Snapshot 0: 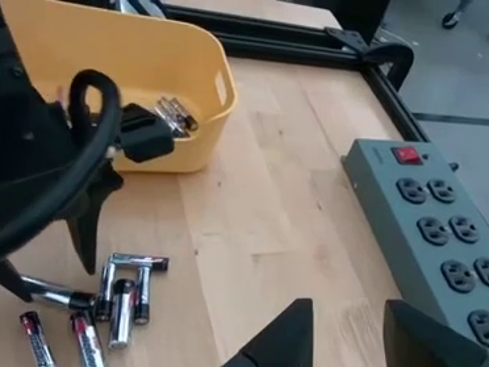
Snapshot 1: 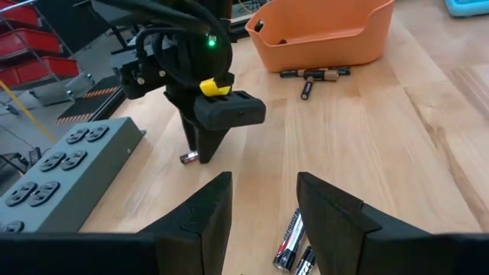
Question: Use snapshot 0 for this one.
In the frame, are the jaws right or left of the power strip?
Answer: left

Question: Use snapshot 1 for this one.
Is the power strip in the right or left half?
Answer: left

